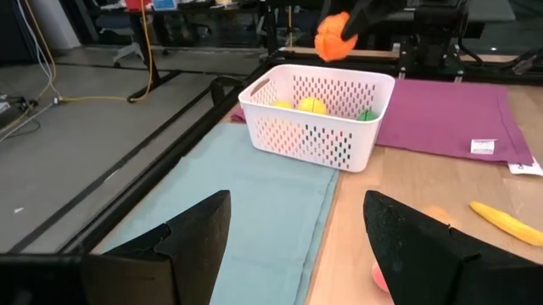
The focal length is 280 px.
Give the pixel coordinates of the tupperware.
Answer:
[318, 114]

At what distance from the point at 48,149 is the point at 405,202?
2.38m

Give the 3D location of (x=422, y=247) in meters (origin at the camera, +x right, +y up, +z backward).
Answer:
(0.038, -0.024, -0.070)

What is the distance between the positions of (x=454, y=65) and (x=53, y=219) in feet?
5.82

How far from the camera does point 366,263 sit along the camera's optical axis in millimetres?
263

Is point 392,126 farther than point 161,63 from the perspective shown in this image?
No

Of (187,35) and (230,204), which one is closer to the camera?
(230,204)

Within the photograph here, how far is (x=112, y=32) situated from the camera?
3.61m

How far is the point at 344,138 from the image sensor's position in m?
0.33

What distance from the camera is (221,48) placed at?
350.5 cm

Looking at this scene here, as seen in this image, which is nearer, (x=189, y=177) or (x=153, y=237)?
(x=153, y=237)

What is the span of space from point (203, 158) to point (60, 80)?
3.60 metres

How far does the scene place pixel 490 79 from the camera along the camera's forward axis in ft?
1.76

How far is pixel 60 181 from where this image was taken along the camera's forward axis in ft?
5.37

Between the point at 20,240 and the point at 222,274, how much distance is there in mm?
1597

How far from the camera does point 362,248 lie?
276 mm

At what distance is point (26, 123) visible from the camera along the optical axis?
2278 mm

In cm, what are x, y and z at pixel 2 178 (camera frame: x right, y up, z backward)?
(-170.9, -14.5, -171.1)
